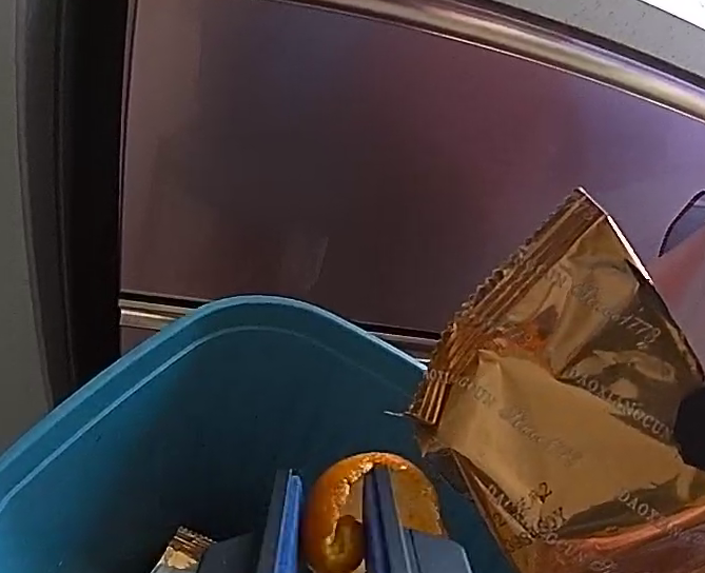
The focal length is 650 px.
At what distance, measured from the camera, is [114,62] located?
0.457 meters

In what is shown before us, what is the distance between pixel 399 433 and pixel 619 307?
0.147 metres

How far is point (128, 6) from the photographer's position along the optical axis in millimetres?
402

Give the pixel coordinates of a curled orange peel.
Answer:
[406,487]

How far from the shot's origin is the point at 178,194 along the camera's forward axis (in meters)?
0.502

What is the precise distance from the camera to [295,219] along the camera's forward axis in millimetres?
526

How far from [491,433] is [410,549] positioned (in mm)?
66

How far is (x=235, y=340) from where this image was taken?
270 mm

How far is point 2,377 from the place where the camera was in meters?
0.486

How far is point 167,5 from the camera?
399mm

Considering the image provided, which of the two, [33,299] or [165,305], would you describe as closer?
[33,299]

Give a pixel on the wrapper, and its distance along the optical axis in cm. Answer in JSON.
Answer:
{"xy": [564, 402], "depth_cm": 15.0}

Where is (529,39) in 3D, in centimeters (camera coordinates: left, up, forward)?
(-12.8, 17.9, 43.3)

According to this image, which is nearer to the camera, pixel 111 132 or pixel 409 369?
pixel 409 369

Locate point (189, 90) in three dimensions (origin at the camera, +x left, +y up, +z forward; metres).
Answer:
(0.116, 0.143, 0.444)

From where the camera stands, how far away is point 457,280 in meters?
0.579

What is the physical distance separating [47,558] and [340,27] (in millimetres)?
365

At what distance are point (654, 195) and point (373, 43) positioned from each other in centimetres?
28.5

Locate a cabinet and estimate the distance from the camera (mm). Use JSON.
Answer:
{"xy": [374, 150], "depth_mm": 487}

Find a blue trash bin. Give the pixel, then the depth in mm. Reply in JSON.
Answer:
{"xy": [69, 487], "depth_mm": 220}
